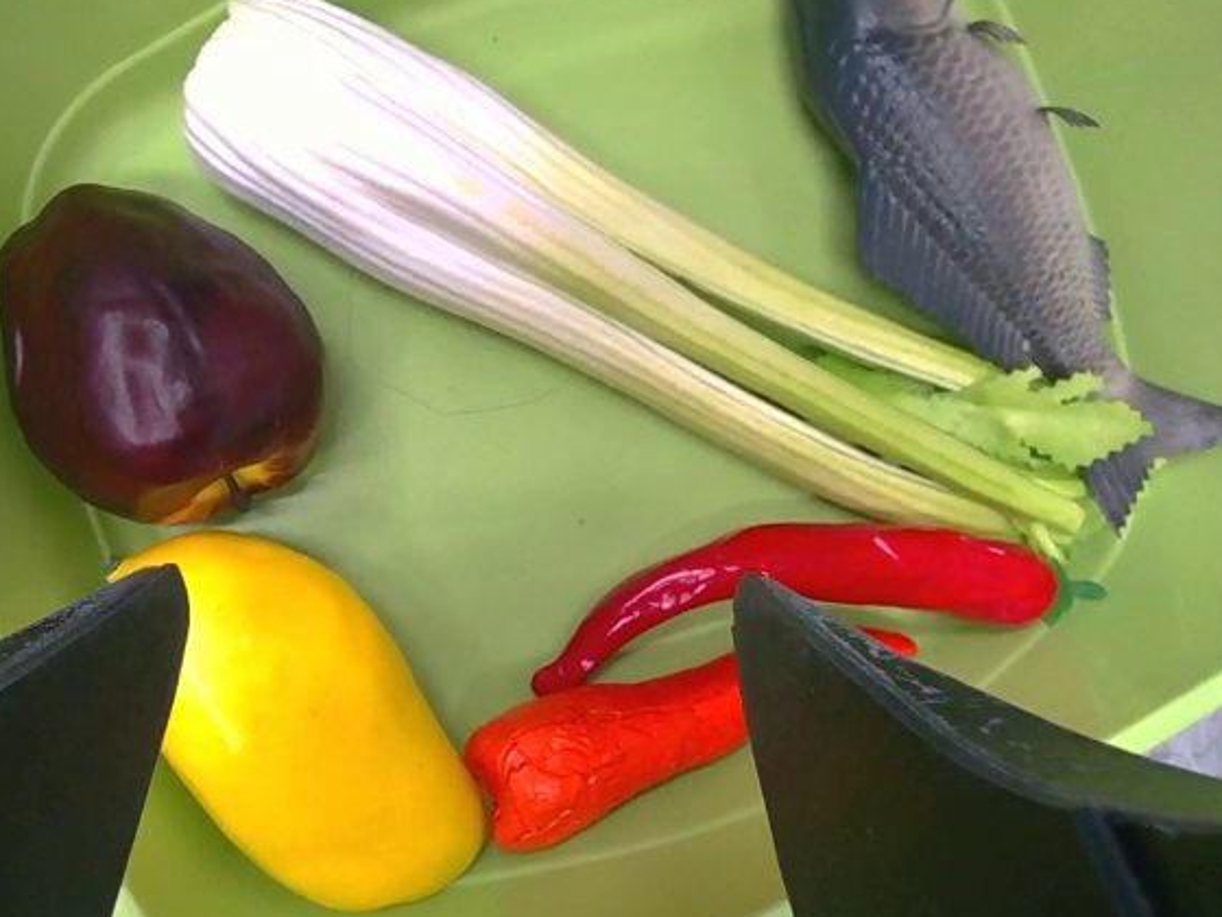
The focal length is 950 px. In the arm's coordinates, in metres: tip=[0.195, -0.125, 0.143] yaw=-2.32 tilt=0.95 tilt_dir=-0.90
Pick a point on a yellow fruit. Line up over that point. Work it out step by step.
Yellow fruit: at (310, 749)
Going straight down, the gripper lands at: (384, 561)
Gap right in the picture ≈ -0.021 m
Gap up in the picture ≈ -0.042 m
Picture right, in the arm's axes = (cos(yaw), sin(yaw)) = (cos(-2.32), sin(-2.32)) = (-0.681, -0.732)
Picture up, in the arm's axes = (-sin(yaw), cos(yaw)) = (0.732, -0.681)
Move = gap right × picture right + gap up × picture up = -0.021 × (-0.681, -0.732) + (-0.042) × (0.732, -0.681) = (-0.016, 0.044) m
Target = tip + move = (0.195, -0.125) + (-0.016, 0.044) = (0.179, -0.081) m
Length of the move = √((-0.016)² + 0.044²) = 0.047 m
Lined up before moving (within 0.02 m)? 0.047 ≥ 0.02, so no
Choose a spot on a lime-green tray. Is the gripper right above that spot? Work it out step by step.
Lime-green tray: at (496, 487)
Going straight down, the gripper lands at: (384, 561)
Gap right in the picture ≈ 0.034 m
Gap up in the picture ≈ 0.022 m
Picture right, in the arm's axes = (cos(yaw), sin(yaw)) = (cos(-2.32), sin(-2.32)) = (-0.681, -0.732)
Picture up, in the arm's axes = (-sin(yaw), cos(yaw)) = (0.732, -0.681)
Move = gap right × picture right + gap up × picture up = 0.034 × (-0.681, -0.732) + 0.022 × (0.732, -0.681) = (-0.007, -0.040) m
Target = tip + move = (0.195, -0.125) + (-0.007, -0.040) = (0.188, -0.165) m
Length of the move = √((-0.007)² + (-0.040)²) = 0.041 m
Lined up (within 0.02 m)? 0.041 ≥ 0.02, so no
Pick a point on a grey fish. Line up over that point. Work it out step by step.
Grey fish: at (978, 241)
Going straight down, the gripper lands at: (384, 561)
Gap right in the picture ≈ 0.170 m
Gap up in the picture ≈ 0.096 m
Picture right, in the arm's axes = (cos(yaw), sin(yaw)) = (cos(-2.32), sin(-2.32)) = (-0.681, -0.732)
Picture up, in the arm's axes = (-sin(yaw), cos(yaw)) = (0.732, -0.681)
Move = gap right × picture right + gap up × picture up = 0.170 × (-0.681, -0.732) + 0.096 × (0.732, -0.681) = (-0.045, -0.190) m
Target = tip + move = (0.195, -0.125) + (-0.045, -0.190) = (0.150, -0.315) m
Length of the move = √((-0.045)² + (-0.190)²) = 0.195 m
Lined up before moving (within 0.02 m)? 0.195 ≥ 0.02, so no
